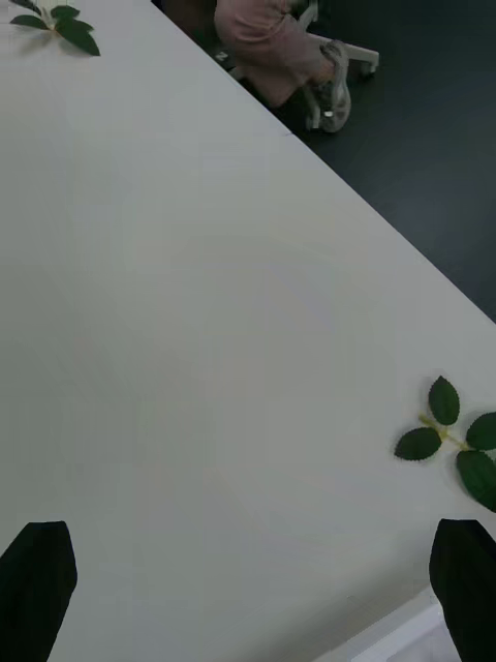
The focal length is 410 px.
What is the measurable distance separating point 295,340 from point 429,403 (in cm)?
14.3

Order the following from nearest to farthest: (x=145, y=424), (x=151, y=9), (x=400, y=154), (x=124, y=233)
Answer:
(x=145, y=424), (x=124, y=233), (x=151, y=9), (x=400, y=154)

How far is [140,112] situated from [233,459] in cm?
47.6

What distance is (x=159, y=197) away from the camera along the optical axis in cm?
49.7

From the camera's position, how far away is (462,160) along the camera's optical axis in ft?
5.128

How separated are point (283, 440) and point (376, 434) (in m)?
0.089

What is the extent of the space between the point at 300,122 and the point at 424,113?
0.517 meters

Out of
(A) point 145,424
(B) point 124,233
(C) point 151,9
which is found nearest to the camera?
(A) point 145,424

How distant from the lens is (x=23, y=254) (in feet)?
1.529

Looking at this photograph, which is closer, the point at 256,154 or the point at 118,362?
the point at 118,362

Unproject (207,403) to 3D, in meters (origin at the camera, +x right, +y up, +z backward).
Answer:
(-0.035, -0.070, -0.399)

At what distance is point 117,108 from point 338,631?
0.651 m

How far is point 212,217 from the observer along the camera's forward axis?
1.589 ft

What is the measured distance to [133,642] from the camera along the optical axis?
0.325 m

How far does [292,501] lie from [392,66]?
6.624ft

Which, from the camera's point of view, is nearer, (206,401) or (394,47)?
(206,401)

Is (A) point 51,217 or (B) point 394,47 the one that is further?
(B) point 394,47

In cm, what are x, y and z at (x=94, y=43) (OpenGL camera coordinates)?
(-22.3, 43.5, -60.6)

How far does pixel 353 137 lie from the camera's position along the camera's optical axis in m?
1.614

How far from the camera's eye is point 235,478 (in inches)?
14.69

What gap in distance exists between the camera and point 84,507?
14.34 inches

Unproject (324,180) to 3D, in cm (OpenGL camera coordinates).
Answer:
(10.2, 18.9, -50.3)

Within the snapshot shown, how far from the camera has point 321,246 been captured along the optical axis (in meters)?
0.467
